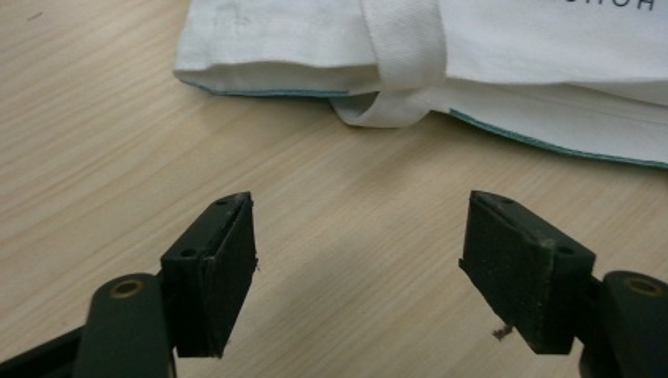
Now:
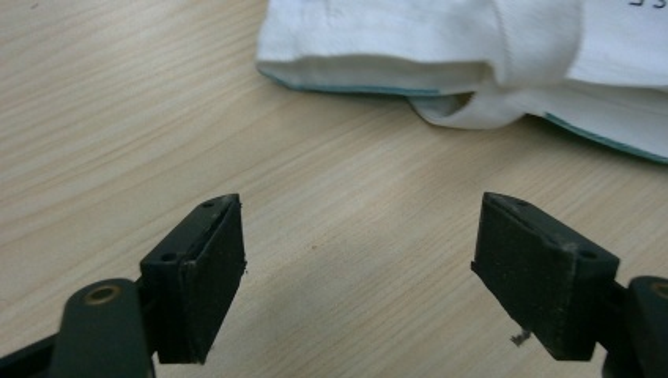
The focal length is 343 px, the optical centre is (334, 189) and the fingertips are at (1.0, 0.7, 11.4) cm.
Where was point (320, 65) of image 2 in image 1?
[240, 71]
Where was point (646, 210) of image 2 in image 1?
[582, 203]
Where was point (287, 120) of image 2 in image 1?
[224, 125]
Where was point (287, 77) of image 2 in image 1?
[211, 84]
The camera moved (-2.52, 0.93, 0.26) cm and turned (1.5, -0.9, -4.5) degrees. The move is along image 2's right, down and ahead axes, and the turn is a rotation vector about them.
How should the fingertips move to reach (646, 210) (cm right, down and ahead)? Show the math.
Match in image 1: (582, 203)
Lens distortion: small
Corrected for the turn = (582, 203) rotated by (-1.5, 0.9, 4.5) degrees = (589, 232)
Disparity in x = 589 - 646 = -57 px
Pixels from centre = 589 - 334 = 255 px
Depth = (focal length · move right - pixels from centre · move ahead) / disparity = (343 · (-2.52) - 255 · 0.26) / (-57) = (-864.36 - 66.3) / (-57) = -930.66 / (-57) = 16.3 cm
Right of the camera ≈ 15.0 cm
Down from the camera ≈ 1.0 cm
Offset = (right, down, depth) - fingertips = (15.0, 1.0, 16.3) - (1.0, 0.7, 11.4) = (14.0, 0.3, 4.9) cm
Between the fingers? no
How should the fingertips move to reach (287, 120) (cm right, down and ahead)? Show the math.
Match in image 1: (224, 125)
Lens distortion: small
Corrected for the turn = (224, 125) rotated by (-1.5, 0.9, 4.5) degrees = (235, 126)
Disparity in x = 235 - 287 = -52 px
Pixels from centre = 235 - 334 = -99 px
Depth = (focal length · move right - pixels from centre · move ahead) / disparity = (343 · (-2.52) - (-99) · 0.26) / (-52) = (-864.36 - (-25.74)) / (-52) = -838.62 / (-52) = 16.1 cm
Right of the camera = (x - centre x) · depth / focal length = (287 - 334) · 16.1 / 343 = -2.2 cm
Down from the camera = (y - centre y) · depth / focal length = (120 - 189) · 16.1 / 343 = -3.2 cm
Offset = (right, down, depth) - fingertips = (-2.2, -3.2, 16.1) - (1.0, 0.7, 11.4) = (-3.2, -3.9, 4.7) cm
Between the fingers? no
